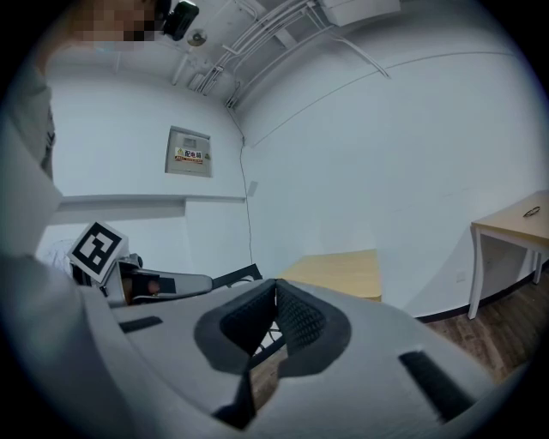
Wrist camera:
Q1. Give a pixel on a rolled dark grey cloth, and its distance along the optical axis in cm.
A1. not in this picture

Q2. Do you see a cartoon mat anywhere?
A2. no

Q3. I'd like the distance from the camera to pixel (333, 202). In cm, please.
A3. 97.6 cm

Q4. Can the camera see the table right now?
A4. yes

